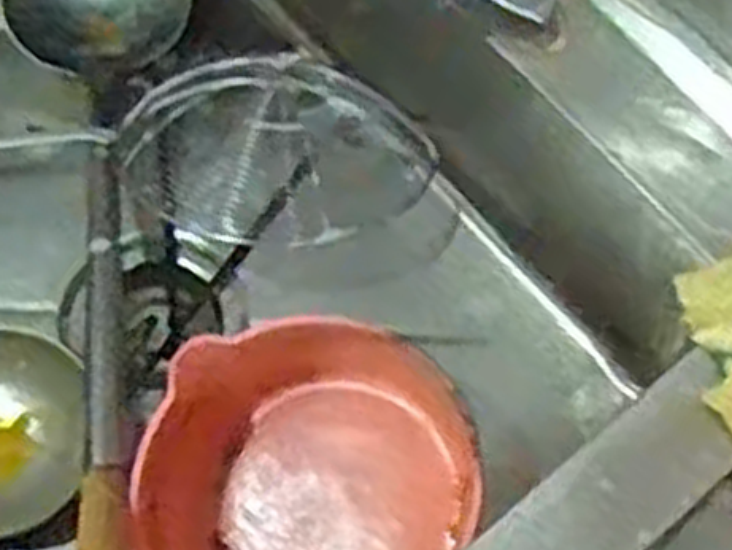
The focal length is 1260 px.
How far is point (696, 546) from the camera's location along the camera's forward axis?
0.717 metres

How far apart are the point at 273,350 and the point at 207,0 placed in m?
0.270

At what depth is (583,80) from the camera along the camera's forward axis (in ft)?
2.116

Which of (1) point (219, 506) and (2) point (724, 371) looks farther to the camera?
(1) point (219, 506)

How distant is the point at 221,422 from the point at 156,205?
0.167 meters

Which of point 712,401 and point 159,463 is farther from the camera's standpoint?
point 159,463

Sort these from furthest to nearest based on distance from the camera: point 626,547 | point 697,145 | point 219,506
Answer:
point 219,506 > point 697,145 > point 626,547

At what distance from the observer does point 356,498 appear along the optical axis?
0.739m

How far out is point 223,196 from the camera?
29.00 inches

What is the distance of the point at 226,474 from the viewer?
2.393 feet

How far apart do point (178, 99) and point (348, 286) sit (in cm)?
15.5

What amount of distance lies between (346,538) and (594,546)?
0.673ft

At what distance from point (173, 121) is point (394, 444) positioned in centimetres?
23.4

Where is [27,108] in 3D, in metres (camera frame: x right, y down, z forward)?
(-0.229, -0.112, 0.867)

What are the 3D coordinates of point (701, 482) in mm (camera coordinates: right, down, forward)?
(151, 93, 564)

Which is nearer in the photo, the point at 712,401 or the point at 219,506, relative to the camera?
the point at 712,401

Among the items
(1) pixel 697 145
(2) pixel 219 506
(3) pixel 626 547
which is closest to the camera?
(3) pixel 626 547

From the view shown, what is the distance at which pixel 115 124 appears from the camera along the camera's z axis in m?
0.762

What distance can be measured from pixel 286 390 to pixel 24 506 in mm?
164

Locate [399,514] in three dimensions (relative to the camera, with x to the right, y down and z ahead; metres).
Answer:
(0.019, 0.139, 0.733)

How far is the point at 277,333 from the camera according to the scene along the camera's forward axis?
26.42 inches

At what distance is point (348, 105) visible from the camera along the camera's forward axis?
74.4cm

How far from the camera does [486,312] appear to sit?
754 mm
